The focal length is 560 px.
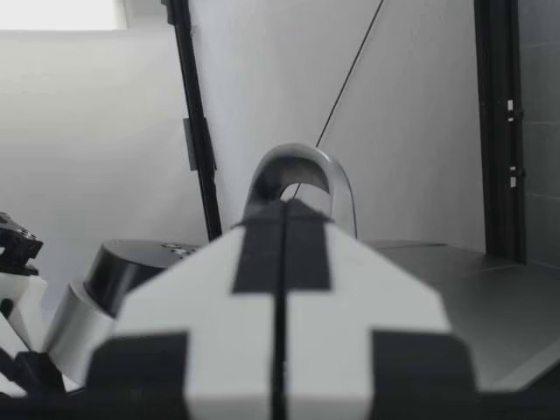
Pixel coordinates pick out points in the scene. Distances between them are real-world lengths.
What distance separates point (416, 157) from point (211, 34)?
41.0 cm

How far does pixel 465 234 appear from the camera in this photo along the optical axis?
457 mm

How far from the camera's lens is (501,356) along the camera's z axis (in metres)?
0.242

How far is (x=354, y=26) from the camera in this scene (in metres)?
0.517

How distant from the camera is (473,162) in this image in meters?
0.432

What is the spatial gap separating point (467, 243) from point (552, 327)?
0.191 metres

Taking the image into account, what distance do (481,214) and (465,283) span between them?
0.126 m

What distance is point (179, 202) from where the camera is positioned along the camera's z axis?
0.907m

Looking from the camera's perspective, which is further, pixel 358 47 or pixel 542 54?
pixel 358 47

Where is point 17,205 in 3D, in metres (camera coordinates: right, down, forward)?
(-0.412, -0.020, 0.885)

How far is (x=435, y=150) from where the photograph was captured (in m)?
0.462

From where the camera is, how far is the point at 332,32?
21.56 inches

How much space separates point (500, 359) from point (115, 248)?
0.610 feet

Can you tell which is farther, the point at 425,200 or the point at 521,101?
the point at 425,200

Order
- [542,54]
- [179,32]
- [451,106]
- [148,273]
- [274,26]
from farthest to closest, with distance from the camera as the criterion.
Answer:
[179,32] > [274,26] > [451,106] > [542,54] > [148,273]

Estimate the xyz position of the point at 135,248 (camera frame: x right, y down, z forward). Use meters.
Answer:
(-0.072, 0.016, 0.284)

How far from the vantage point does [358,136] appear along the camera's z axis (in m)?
0.544

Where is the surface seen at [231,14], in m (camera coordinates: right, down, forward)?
(-0.058, -0.260, 0.711)

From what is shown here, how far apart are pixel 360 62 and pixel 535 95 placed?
0.189 metres

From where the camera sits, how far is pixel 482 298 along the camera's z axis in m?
0.305

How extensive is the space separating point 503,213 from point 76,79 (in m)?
0.693

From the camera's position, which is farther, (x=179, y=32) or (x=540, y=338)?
(x=179, y=32)

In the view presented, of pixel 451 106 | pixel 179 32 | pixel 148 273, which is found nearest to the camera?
pixel 148 273
